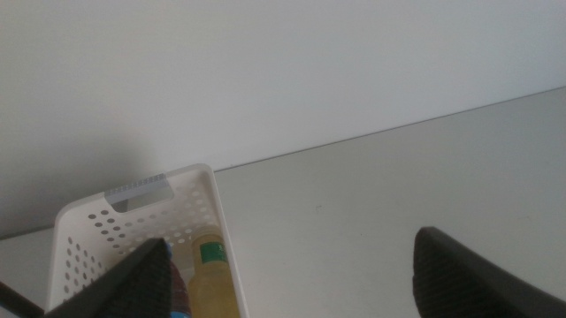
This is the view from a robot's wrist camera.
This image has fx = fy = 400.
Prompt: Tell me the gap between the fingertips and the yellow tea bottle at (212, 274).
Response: 15.0 inches.

